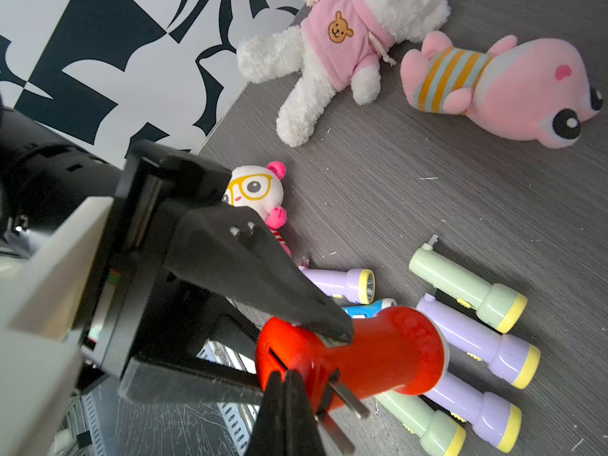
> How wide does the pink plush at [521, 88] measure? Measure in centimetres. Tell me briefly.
The pink plush at [521, 88] measures 11.7 cm across.
